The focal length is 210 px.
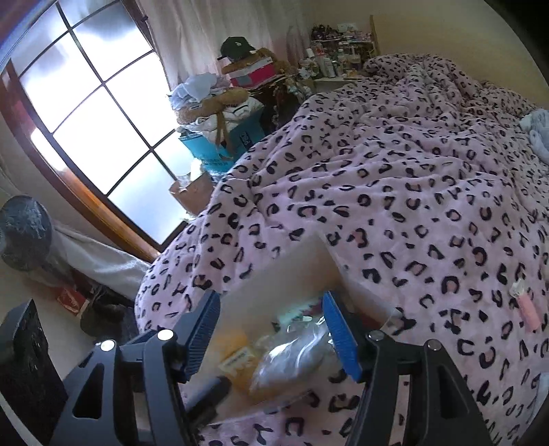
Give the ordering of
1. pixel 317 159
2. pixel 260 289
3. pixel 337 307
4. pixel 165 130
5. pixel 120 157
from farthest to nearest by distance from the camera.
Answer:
pixel 165 130, pixel 120 157, pixel 317 159, pixel 260 289, pixel 337 307

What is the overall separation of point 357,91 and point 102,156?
1385 millimetres

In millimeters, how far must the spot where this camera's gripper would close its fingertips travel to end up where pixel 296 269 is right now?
65

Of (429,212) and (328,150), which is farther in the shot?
(328,150)

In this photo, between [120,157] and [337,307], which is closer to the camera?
[337,307]

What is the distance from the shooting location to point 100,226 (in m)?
0.884

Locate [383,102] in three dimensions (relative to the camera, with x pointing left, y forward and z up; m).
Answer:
(-0.427, 0.591, 0.508)

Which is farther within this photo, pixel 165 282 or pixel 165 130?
pixel 165 130

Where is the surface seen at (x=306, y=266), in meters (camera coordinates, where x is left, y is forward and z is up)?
(-0.033, 0.190, -0.026)

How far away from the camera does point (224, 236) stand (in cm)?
45.3

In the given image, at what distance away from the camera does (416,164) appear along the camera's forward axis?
0.383m

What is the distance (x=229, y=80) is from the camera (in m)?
1.006

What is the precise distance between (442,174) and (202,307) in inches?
20.73

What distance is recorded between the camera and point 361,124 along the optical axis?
1.836ft

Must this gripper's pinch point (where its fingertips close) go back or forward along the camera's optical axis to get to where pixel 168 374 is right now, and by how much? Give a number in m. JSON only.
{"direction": "back", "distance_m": 0.075}

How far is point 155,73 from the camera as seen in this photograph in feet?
2.720

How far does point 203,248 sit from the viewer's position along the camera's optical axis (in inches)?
17.08

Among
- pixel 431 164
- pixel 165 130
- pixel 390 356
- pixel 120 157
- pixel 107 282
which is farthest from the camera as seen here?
pixel 165 130

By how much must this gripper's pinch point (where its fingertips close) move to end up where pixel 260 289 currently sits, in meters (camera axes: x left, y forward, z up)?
(0.011, 0.067, -0.013)

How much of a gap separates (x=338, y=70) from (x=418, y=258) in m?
1.547

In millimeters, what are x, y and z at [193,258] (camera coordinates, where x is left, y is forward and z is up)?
(182, 476, -51)

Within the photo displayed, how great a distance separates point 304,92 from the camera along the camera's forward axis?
47.16 inches

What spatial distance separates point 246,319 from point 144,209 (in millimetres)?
1304

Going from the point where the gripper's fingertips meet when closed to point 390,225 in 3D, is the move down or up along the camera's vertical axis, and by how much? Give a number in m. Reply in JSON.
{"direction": "up", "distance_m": 0.057}

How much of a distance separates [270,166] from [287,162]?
45mm

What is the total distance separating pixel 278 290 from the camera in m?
0.203

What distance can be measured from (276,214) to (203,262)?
0.594ft
